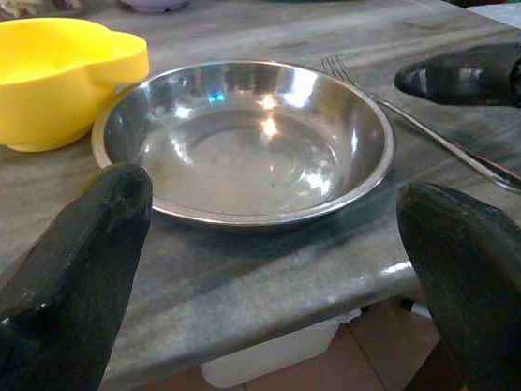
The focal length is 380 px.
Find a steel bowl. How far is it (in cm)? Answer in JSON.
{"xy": [245, 142], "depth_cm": 24.0}
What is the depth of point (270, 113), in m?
0.257
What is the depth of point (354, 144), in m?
0.224
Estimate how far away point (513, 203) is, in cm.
20.6
